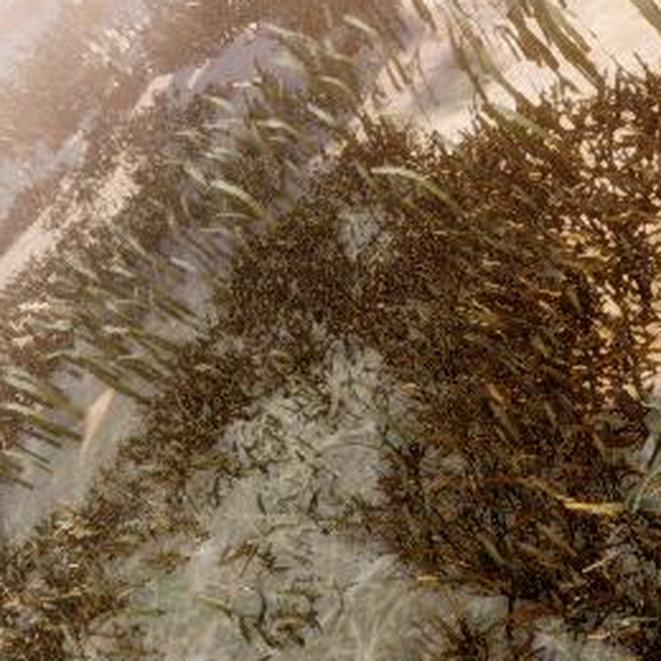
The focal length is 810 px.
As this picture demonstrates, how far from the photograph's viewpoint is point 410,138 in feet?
27.5

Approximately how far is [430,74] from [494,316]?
4979mm

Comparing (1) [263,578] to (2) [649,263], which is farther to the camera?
(1) [263,578]

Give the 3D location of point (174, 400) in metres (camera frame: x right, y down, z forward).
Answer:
(-1.49, 0.64, 8.20)

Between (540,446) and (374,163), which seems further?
(374,163)

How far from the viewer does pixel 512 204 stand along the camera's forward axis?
5940 mm

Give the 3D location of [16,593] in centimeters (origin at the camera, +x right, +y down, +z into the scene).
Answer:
(-293, 245, 822)

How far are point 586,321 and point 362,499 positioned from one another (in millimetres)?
2202

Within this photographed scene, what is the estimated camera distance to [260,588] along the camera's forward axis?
5.79 metres

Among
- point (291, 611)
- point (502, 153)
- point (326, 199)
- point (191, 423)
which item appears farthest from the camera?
point (326, 199)

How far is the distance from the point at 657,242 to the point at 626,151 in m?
1.34

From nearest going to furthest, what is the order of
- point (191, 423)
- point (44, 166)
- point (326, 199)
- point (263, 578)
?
point (263, 578) < point (191, 423) < point (326, 199) < point (44, 166)

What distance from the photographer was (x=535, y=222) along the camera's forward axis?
237 inches

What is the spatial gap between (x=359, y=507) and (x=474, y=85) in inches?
182

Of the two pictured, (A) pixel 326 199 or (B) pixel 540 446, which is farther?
(A) pixel 326 199

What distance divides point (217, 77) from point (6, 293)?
23.1ft

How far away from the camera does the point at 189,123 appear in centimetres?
1575

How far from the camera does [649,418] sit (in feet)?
13.3

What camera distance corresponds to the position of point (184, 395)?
8.08m

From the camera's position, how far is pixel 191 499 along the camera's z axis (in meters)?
6.90

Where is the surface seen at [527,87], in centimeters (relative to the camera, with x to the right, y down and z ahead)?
(205, -253, 807)

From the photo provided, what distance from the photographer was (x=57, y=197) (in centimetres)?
2208

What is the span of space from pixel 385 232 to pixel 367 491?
3.10 metres
